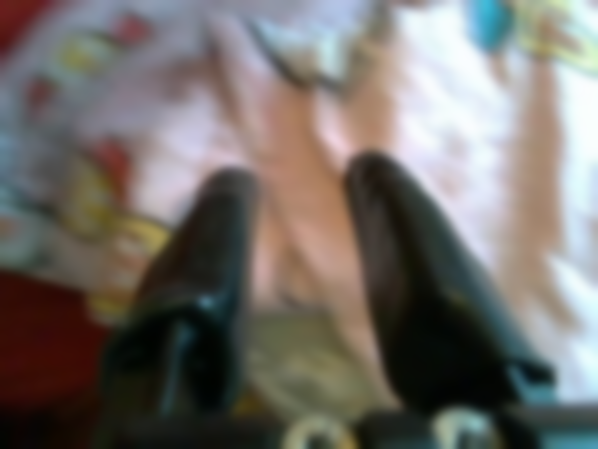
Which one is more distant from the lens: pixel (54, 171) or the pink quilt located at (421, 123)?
pixel (54, 171)
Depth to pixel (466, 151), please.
22.2 cm
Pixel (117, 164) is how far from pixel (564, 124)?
28.6 cm
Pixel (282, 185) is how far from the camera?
22.9 cm
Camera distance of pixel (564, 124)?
22.5 cm
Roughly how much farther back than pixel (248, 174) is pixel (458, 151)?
12.3 cm
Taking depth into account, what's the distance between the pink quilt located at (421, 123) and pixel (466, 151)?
3.2 cm
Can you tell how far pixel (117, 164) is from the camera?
24.8 cm
